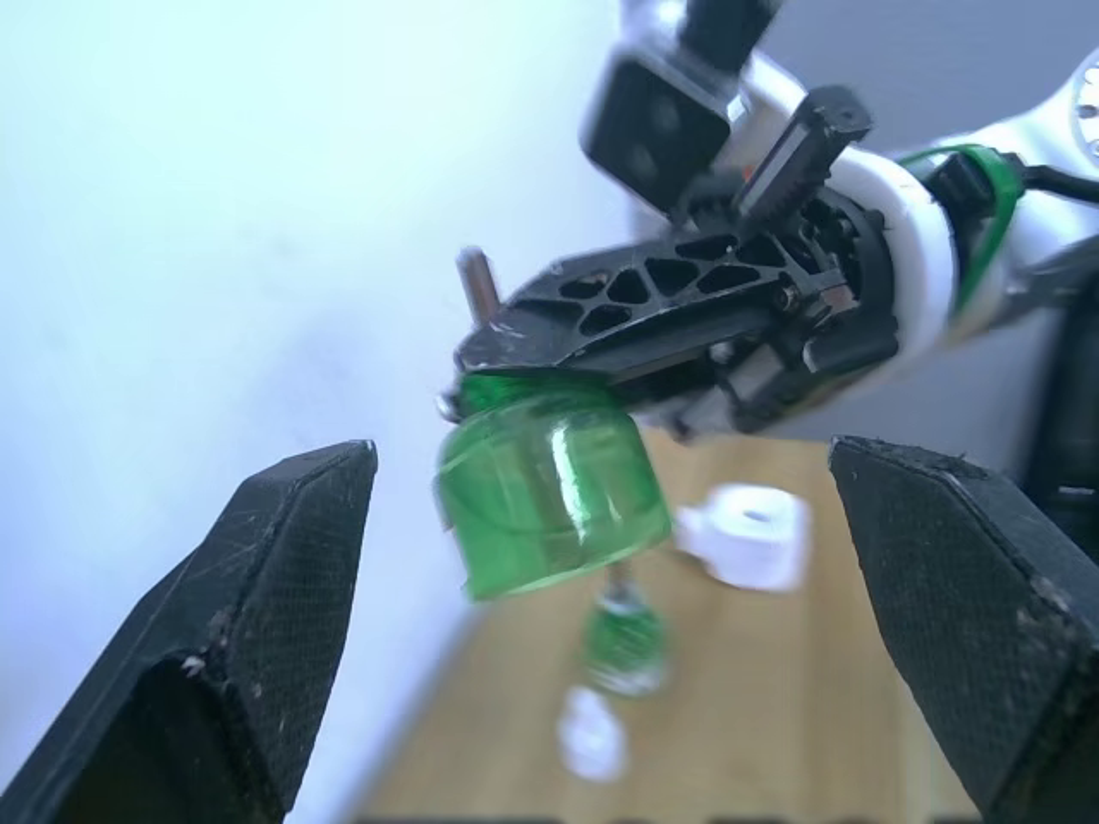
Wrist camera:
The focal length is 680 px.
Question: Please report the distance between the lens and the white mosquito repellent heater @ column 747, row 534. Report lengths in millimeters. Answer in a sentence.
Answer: The distance between the lens and the white mosquito repellent heater @ column 747, row 534 is 426 millimeters.

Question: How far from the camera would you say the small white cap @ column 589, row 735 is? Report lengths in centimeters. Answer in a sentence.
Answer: From the viewpoint of this photo, the small white cap @ column 589, row 735 is 35.2 centimeters away.

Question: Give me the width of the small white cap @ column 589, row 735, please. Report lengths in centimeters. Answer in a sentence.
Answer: The real-world width of the small white cap @ column 589, row 735 is close to 3.5 centimeters.

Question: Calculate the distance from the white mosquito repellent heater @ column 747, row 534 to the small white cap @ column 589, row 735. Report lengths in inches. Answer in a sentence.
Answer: Measured in 3D, the distance from the white mosquito repellent heater @ column 747, row 534 to the small white cap @ column 589, row 735 is 6.2 inches.

